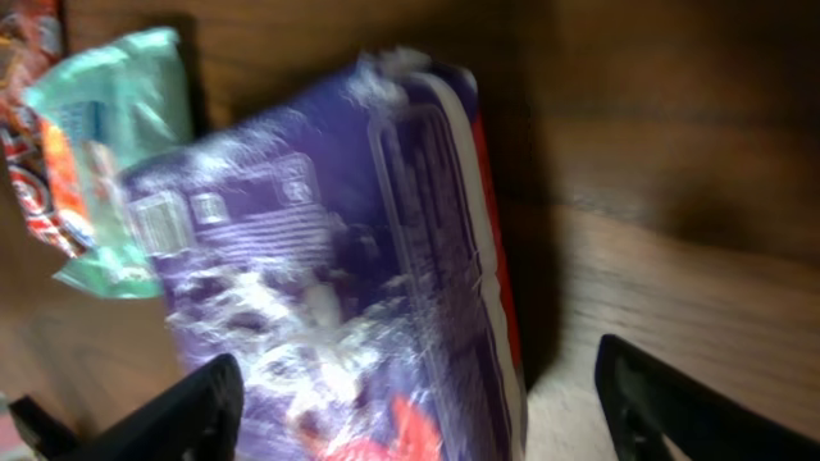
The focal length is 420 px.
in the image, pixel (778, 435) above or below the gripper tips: below
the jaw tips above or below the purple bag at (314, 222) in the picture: below
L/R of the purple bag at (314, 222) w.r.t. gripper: left
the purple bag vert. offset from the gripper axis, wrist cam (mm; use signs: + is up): +28
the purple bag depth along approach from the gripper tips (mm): 26
